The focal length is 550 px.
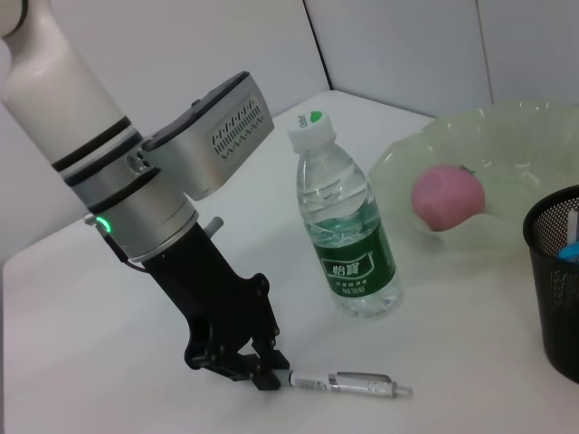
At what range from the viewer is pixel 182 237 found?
1.160 ft

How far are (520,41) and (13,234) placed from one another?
2.402ft

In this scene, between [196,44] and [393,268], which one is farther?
[196,44]

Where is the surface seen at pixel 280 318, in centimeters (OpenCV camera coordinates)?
(-1.3, 9.3, 50.3)

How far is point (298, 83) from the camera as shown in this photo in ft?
3.118

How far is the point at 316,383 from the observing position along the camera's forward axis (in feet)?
1.389

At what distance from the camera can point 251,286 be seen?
0.399 m

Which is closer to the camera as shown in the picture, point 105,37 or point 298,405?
point 298,405

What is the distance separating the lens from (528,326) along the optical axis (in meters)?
0.404

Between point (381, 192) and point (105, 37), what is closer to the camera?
point (381, 192)

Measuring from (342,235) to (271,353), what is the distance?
0.106 metres

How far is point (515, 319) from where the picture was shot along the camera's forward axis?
1.357 ft

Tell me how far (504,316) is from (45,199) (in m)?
0.690

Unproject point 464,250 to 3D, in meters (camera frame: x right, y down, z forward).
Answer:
(0.152, 0.029, 0.494)

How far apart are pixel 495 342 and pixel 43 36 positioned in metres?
0.357

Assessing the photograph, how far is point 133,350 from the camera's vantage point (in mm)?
538

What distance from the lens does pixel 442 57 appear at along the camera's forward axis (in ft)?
2.169

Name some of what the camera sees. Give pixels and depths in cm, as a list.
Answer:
- pink peach [448,198]: 49.0 cm
- green label [356,267]: 43.1 cm
